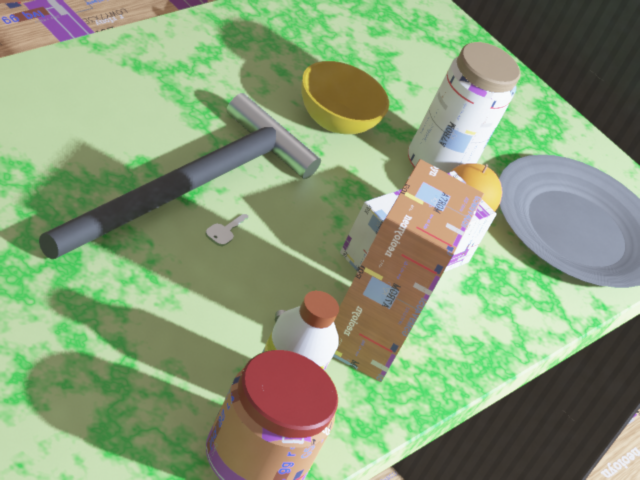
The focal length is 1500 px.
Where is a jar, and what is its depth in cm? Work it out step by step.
Pixel: (466, 107)
Opposite edges: (435, 96), (495, 127)
Size in pixels = sqrt((495 - 435)**2 + (127 - 96)**2) = 68 px
Physical size ~ 6.8 cm
Distance = focal length * physical size / size in pixels = 1500 * 6.8 / 68 = 150.0 cm
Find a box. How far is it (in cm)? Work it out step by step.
Pixel: (403, 268)
Opposite edges: (350, 364), (451, 176)
Size in pixels = sqrt((451 - 350)**2 + (364 - 176)**2) = 213 px
Physical size ~ 19.3 cm
Distance = focal length * physical size / size in pixels = 1500 * 19.3 / 213 = 135.9 cm
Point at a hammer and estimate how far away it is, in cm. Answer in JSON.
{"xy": [187, 178], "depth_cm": 142.3}
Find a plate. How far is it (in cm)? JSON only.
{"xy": [574, 218], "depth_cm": 161.9}
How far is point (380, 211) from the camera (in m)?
1.409
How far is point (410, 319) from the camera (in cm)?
129.8
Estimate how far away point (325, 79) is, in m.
1.615
